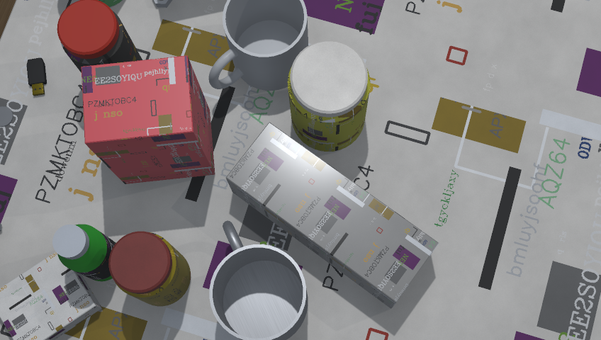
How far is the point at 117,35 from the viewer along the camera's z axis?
2.748 feet

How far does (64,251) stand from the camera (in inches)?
31.35

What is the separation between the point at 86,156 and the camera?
3.105ft

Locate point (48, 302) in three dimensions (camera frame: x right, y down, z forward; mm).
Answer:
(-250, 132, 882)

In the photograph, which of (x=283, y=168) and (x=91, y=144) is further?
(x=283, y=168)

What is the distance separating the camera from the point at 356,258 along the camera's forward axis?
844 millimetres

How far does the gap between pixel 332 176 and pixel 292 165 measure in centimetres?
4.0

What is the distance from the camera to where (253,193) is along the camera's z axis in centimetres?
86.2

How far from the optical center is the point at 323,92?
81.8cm

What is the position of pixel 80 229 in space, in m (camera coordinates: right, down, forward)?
(-0.198, 0.053, 0.801)

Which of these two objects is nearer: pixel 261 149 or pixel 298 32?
pixel 261 149

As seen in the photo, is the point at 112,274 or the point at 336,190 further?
the point at 336,190

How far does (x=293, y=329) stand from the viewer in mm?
847

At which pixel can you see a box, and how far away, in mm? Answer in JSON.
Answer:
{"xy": [331, 214], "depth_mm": 855}

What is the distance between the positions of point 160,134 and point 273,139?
5.29 inches

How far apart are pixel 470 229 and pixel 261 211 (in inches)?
8.51

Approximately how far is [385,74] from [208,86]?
7.54 inches

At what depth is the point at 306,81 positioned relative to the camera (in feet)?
2.692

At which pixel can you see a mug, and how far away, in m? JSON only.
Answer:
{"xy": [261, 37], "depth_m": 0.969}
